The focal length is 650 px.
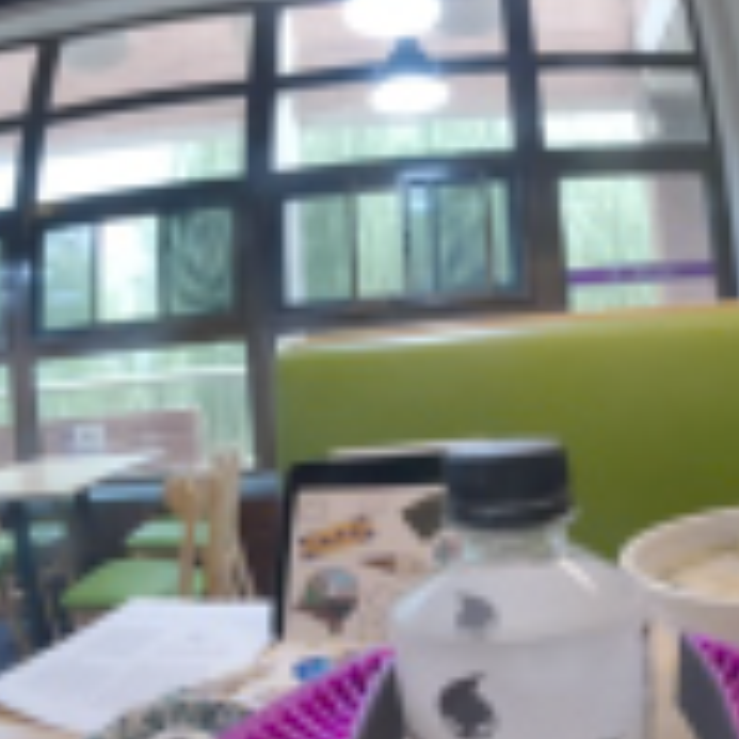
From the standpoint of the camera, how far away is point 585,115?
2.98 m

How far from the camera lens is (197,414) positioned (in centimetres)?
314.2

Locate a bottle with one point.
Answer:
(526,697)

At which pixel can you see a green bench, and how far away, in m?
[608,399], 1.073 m

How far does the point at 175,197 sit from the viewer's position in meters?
3.14

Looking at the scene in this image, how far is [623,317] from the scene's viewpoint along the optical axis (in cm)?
109.6

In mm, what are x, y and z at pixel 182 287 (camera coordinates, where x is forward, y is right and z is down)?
(3144, -947, -401)

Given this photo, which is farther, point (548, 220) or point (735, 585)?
point (548, 220)

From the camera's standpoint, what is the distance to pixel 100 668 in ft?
1.62

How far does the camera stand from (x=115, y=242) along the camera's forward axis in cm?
314.9

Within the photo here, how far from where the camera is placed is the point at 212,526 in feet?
6.44

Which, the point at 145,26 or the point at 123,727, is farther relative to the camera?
the point at 145,26

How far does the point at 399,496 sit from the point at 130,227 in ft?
9.78

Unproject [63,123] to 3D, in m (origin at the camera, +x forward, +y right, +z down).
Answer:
(3.144, -1.804, -1.331)

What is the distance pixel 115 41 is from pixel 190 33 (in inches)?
18.59

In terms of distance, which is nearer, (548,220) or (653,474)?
(653,474)

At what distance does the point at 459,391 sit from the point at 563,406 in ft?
0.61

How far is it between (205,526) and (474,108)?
234.2cm

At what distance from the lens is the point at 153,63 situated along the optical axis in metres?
3.15
